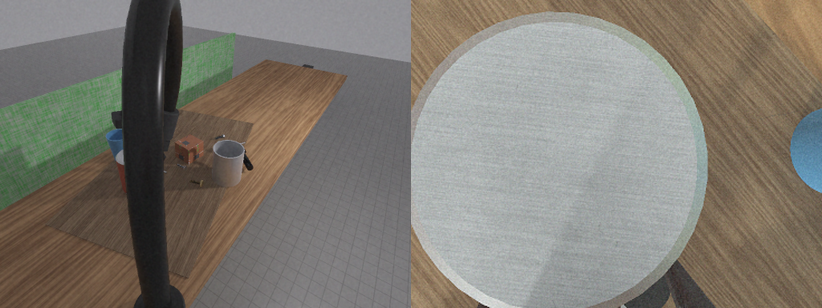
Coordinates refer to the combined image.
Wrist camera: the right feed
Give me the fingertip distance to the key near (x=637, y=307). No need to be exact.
5 cm

